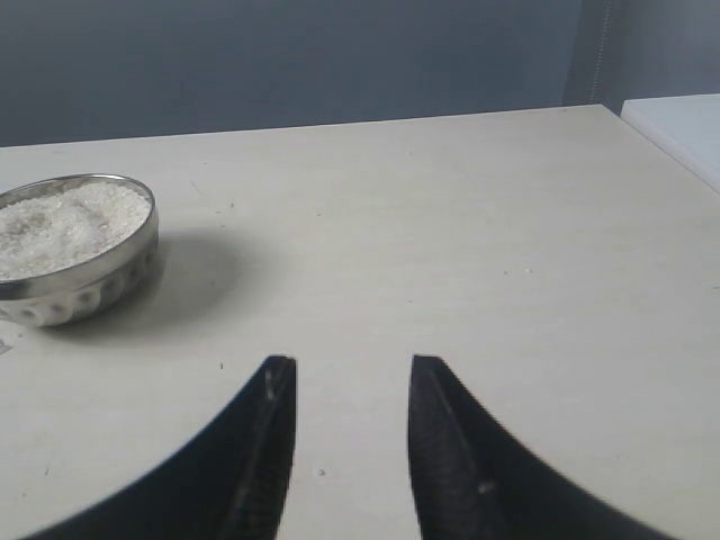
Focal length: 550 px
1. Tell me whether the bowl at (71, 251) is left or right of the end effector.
Left.
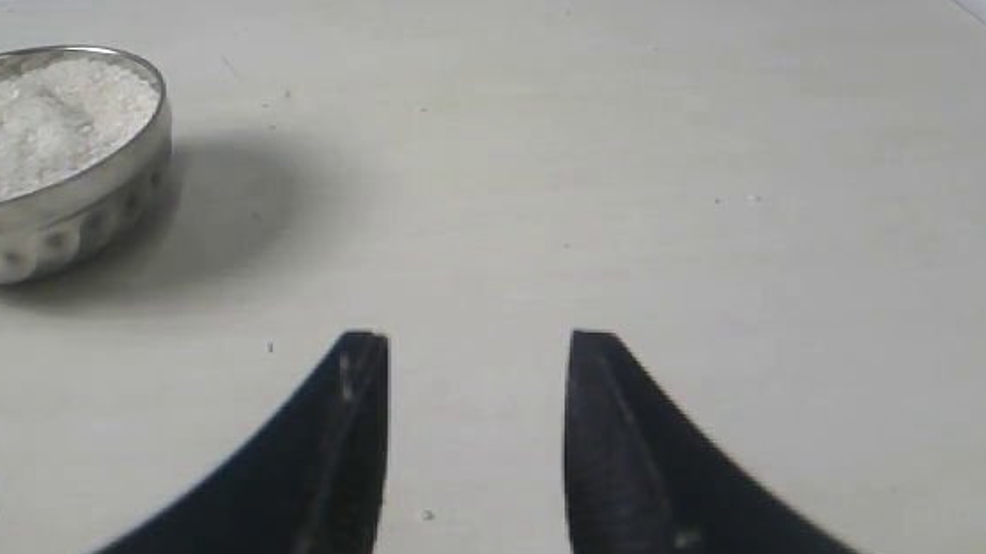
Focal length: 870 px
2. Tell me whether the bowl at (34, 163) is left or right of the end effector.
Left.
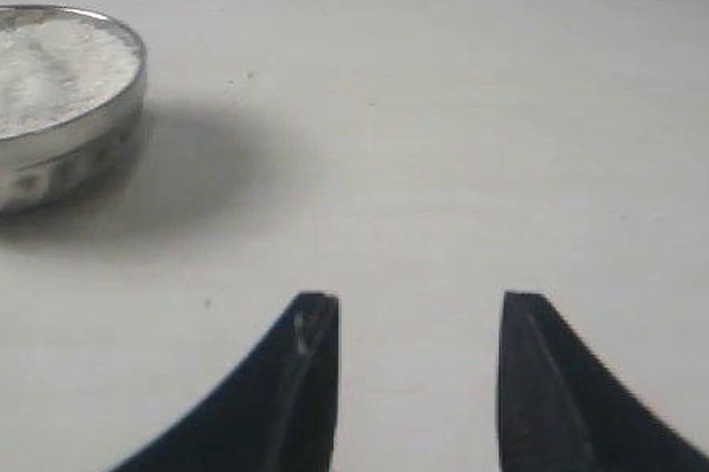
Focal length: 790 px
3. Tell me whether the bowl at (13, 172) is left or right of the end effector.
Left.
